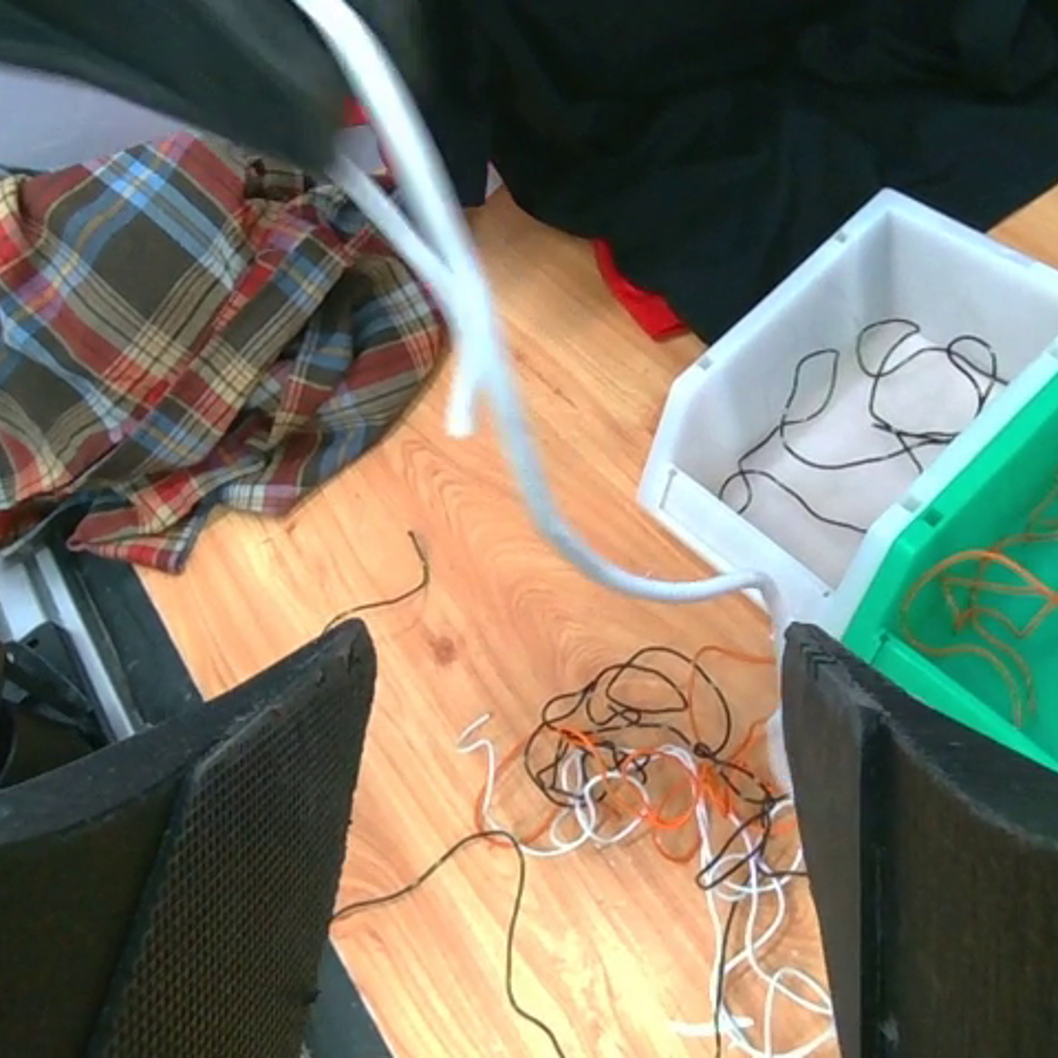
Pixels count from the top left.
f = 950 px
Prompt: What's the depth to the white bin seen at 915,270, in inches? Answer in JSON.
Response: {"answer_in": 17.5}

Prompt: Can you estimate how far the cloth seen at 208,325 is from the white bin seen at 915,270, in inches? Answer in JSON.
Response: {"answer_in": 14.3}

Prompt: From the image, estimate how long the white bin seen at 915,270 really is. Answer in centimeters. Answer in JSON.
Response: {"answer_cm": 18.4}

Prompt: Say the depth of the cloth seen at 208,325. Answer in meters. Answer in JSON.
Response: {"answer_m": 0.504}

